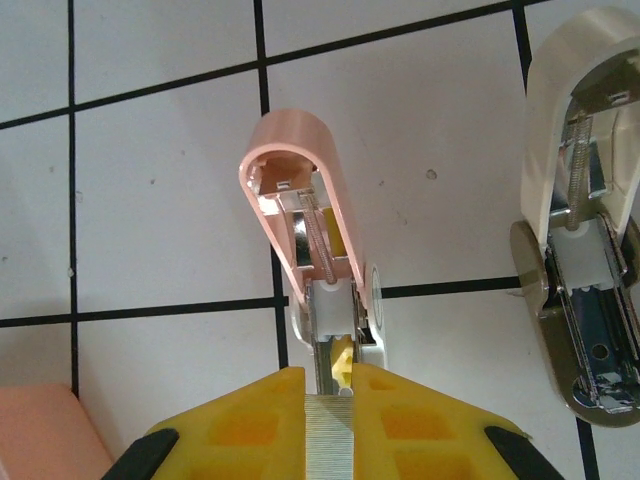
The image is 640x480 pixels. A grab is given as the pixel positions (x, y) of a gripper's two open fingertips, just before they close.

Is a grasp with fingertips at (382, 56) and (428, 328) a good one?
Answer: No

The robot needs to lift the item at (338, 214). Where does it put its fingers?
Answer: [[217, 248], [428, 211]]

